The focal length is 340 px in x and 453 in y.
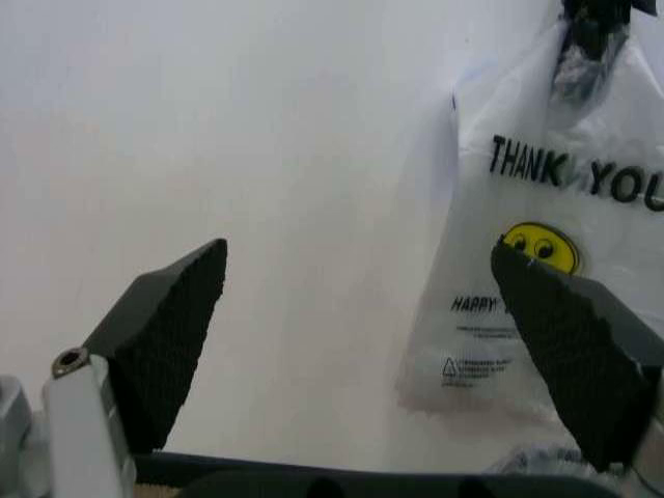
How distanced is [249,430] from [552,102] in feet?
1.773

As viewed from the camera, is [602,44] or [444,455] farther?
[444,455]

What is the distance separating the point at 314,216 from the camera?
0.448 meters

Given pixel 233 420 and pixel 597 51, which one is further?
pixel 233 420

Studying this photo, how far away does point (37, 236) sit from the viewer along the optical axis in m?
0.455

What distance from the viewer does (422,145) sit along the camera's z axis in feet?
1.395

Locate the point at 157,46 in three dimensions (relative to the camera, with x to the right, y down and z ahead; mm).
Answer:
(-206, -184, 394)

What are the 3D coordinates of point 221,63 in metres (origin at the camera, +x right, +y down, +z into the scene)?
(-0.131, -0.169, 0.400)

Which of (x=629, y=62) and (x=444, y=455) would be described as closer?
(x=629, y=62)

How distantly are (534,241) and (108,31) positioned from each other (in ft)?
1.820

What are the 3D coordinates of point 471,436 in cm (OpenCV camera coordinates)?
(22.6, 22.2, 54.0)

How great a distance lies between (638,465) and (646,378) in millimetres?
14

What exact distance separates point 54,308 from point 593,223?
0.732 metres

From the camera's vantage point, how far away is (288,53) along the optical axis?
39.7cm

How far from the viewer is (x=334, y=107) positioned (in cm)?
41.3

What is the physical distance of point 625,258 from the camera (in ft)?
1.298

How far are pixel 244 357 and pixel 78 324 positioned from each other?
24.6 cm

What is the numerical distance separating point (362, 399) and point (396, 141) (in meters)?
0.295

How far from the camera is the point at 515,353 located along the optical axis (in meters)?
0.449

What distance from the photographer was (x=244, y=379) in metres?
0.513

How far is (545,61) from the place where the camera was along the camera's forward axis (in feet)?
1.208
